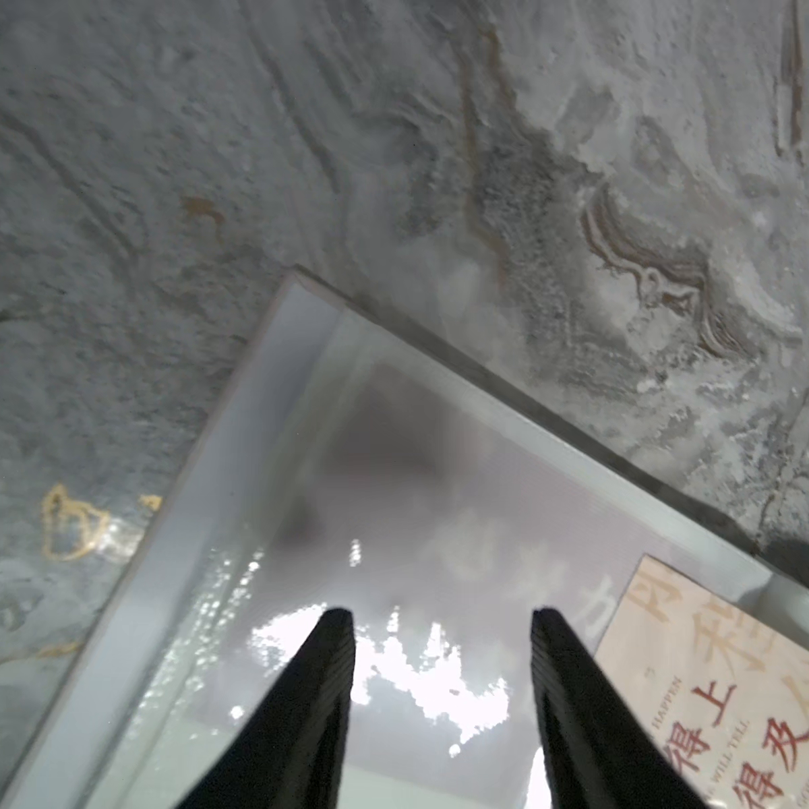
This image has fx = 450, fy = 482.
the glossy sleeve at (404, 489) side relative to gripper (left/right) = Left.
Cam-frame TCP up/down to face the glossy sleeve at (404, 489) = Up.
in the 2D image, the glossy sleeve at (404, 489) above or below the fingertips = Above.
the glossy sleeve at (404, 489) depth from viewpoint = 5in.
